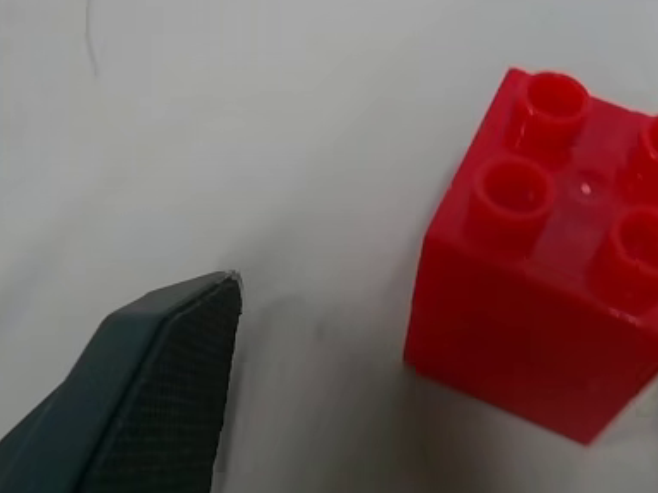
I need to know if the red cube at pixel (571, 248) is closer than 5 centimeters to the camera. Return a boolean. false
I need to know if pixel (536, 287) is closer than 4.8 centimeters to the camera. Return a boolean. false
I need to know if pixel (624, 291) is closer than 5 centimeters to the camera. Return a boolean. false
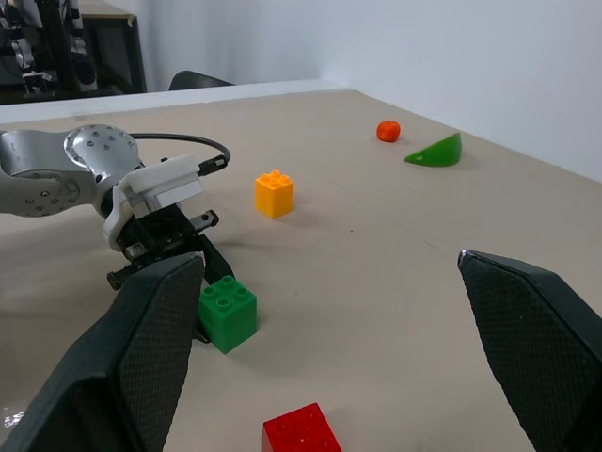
I need to know if the yellow cube at pixel (274, 193) is closer than 20 centimeters to the camera. Return a boolean. false
I need to know if pixel (148, 293) is closer than 17 centimeters to the camera. Return a boolean. true
I need to know if pixel (522, 294) is closer than 20 centimeters to the camera. Return a boolean. true
